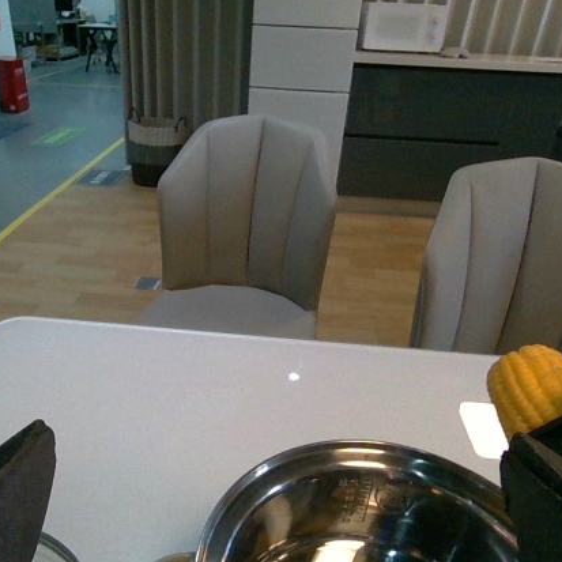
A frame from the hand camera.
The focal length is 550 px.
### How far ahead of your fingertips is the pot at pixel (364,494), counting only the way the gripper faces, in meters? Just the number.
0.207

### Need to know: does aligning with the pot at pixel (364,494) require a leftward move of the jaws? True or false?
false

